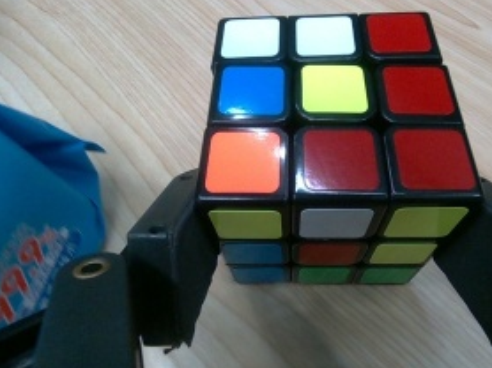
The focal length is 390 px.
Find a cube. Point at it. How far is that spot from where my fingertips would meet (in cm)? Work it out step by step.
Where the fingertips would meet: pixel (318, 200), depth ≈ 11.2 cm
Cube: pixel (338, 177), depth ≈ 7.0 cm
Forward = object depth - fingertip depth = 7.0 - 11.2 = -4.2 cm
Right of the fingertips ≈ 0.0 cm
Down from the fingertips ≈ -0.7 cm
Straight-line distance = √(forward² + right² + down²) = √((-4.2)² + 0.0² + (-0.7)²) = 4.3 cm
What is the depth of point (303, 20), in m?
0.09
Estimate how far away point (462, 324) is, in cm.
11.4
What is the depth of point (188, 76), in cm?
17.0
